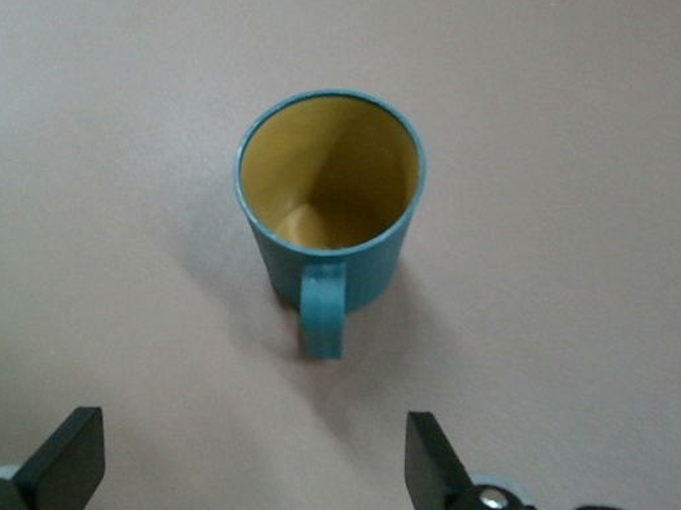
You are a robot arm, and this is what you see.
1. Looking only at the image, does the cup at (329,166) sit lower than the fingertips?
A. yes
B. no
B. no
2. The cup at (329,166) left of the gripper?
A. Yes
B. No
B. No
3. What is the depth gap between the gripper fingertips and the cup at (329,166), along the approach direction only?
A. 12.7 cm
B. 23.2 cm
A. 12.7 cm
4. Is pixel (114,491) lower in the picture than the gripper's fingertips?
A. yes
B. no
A. yes
